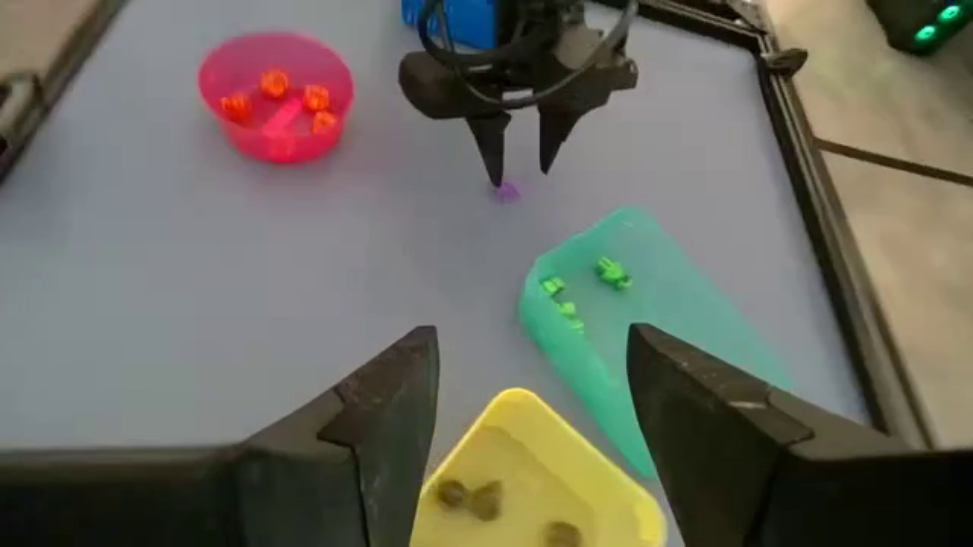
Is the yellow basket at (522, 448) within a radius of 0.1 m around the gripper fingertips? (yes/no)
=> No
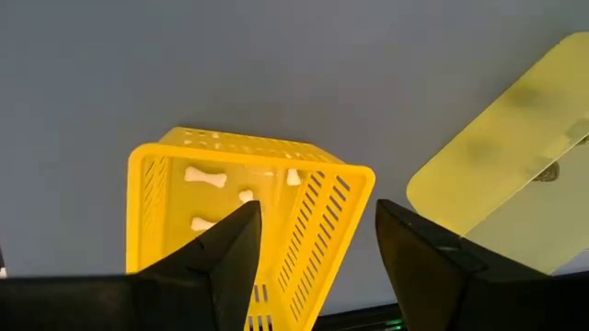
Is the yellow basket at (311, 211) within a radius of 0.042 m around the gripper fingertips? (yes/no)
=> No
